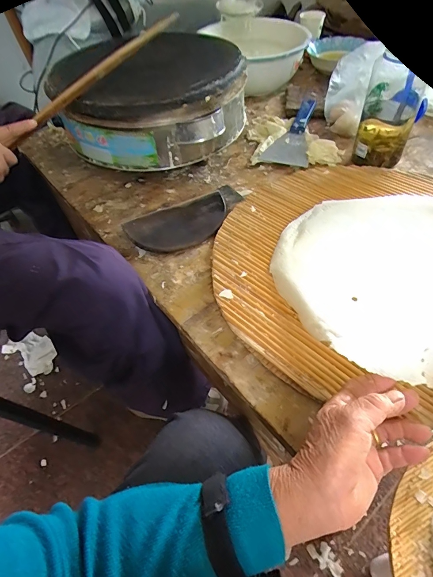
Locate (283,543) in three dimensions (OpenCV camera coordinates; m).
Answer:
(0.050, 0.191, 0.254)

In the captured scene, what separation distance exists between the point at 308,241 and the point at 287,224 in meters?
0.055

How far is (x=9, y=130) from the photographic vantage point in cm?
52.1

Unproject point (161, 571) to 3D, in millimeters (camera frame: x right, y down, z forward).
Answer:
(-41, 208, 251)

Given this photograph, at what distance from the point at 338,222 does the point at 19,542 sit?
0.508 metres

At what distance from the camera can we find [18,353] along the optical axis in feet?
3.332

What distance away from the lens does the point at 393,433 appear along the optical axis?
0.321 metres

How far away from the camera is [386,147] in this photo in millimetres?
615

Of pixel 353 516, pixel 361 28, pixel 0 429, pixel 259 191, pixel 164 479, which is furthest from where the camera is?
pixel 361 28

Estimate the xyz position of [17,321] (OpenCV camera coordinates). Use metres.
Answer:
(-0.262, 0.043, 0.449)

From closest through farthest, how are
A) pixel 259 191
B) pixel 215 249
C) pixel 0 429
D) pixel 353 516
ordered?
pixel 353 516, pixel 215 249, pixel 259 191, pixel 0 429

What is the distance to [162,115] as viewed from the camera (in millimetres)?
561

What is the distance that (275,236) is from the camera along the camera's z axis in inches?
20.40

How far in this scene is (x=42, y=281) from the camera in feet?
1.393

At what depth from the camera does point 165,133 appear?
1.929ft

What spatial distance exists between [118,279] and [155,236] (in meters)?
0.129

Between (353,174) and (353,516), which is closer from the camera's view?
(353,516)

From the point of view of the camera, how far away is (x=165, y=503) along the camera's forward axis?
0.283m

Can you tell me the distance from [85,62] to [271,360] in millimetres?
684

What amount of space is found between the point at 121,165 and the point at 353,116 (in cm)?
48.2

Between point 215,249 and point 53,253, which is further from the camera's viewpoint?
point 215,249

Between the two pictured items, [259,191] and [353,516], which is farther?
[259,191]

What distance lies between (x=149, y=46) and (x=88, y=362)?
55.8 centimetres
